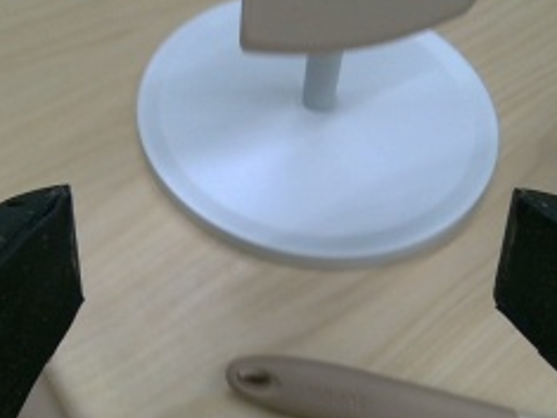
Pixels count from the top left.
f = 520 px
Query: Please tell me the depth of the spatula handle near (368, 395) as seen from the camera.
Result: Around 21 centimetres
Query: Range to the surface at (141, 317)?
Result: Around 24 centimetres
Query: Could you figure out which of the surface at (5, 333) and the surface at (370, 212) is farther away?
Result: The surface at (370, 212)
